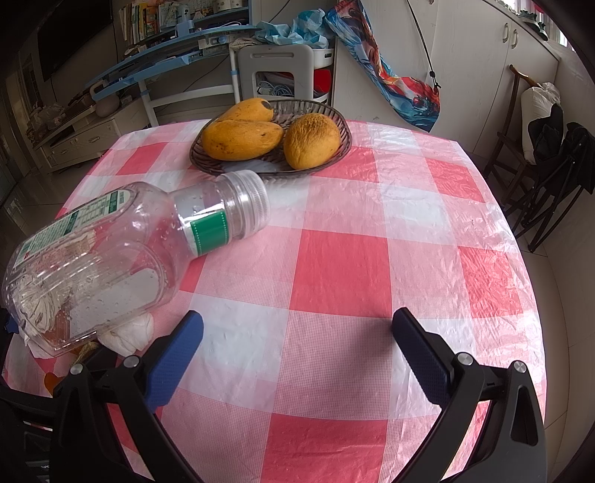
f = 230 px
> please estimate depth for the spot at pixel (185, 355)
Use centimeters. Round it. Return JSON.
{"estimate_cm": 8}
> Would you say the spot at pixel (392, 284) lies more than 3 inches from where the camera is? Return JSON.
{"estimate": true}
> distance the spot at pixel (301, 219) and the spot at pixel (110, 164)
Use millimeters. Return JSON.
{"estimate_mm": 257}
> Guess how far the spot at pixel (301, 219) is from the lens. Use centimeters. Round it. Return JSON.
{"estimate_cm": 14}
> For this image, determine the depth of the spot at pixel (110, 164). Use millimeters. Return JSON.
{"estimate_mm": 198}
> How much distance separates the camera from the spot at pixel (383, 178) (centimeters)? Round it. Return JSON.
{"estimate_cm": 17}
